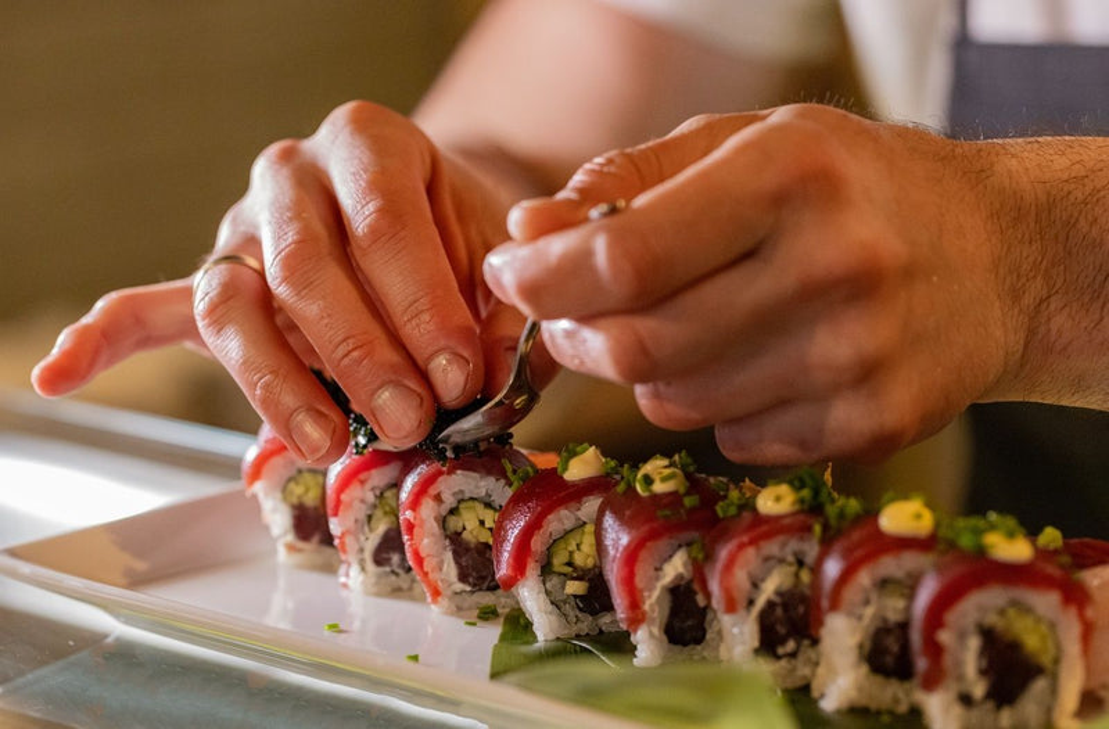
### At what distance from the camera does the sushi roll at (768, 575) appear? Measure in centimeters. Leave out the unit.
47.8

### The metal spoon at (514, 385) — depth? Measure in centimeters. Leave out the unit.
53.0

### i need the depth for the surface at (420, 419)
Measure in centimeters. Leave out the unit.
53.8

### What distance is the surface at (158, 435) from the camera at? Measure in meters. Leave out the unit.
0.724

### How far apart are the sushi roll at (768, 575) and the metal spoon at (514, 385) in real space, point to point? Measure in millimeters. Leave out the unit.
94

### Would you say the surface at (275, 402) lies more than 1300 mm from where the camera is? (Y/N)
N

